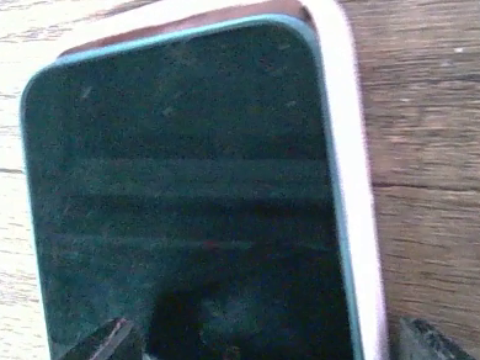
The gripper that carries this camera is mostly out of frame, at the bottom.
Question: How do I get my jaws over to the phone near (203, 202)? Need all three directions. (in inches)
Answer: left: 0.5 inches, up: 0.9 inches and forward: 0.7 inches

